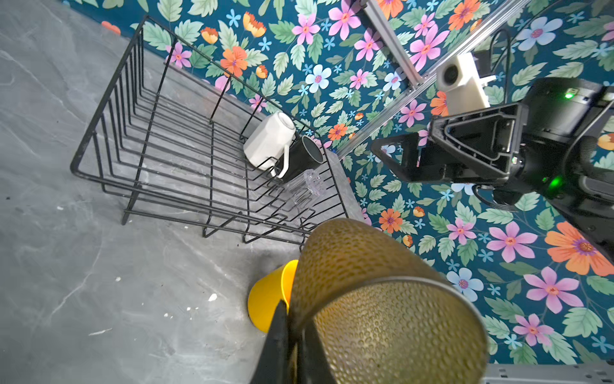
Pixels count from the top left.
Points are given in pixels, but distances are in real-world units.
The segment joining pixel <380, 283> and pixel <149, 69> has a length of 60 centimetres.
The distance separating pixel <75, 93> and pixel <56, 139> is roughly 10 centimetres.
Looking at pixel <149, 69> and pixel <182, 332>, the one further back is pixel <149, 69>.
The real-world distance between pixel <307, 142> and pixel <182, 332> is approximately 42 centimetres.
